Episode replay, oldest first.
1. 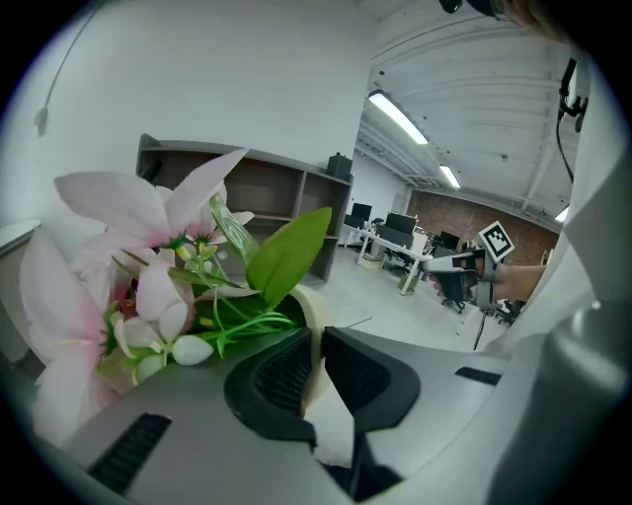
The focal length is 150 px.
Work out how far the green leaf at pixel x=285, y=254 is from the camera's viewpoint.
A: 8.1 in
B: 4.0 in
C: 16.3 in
B
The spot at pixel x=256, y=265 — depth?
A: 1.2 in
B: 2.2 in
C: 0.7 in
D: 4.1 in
D
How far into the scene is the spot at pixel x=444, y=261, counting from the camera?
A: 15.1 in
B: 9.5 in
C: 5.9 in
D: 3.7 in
B
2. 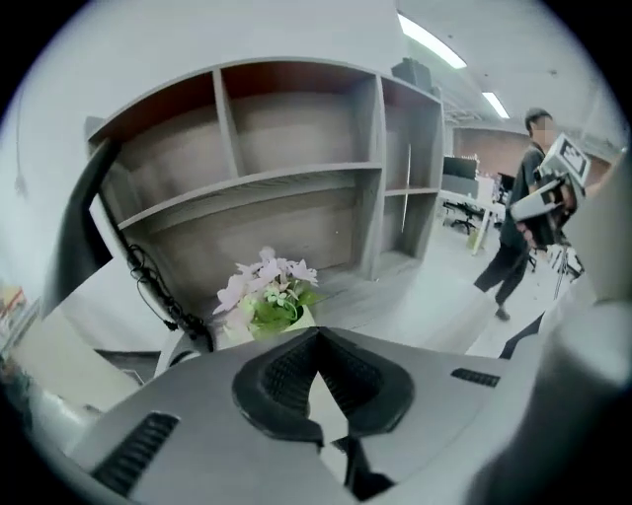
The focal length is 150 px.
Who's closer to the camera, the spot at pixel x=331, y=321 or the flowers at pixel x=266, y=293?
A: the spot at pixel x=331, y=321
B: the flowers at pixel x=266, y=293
B
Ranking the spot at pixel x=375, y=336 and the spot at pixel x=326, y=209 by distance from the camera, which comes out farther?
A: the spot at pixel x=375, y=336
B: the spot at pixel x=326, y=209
B
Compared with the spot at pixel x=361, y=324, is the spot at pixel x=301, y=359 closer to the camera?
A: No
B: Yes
B
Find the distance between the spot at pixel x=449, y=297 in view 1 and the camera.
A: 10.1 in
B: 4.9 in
A
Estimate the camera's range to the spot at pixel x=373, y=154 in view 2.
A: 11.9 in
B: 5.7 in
A
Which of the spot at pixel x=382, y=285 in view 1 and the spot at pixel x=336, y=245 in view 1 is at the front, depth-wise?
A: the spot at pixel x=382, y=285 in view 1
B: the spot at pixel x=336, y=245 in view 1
B
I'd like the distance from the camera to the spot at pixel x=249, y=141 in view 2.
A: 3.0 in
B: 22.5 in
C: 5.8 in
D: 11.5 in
D
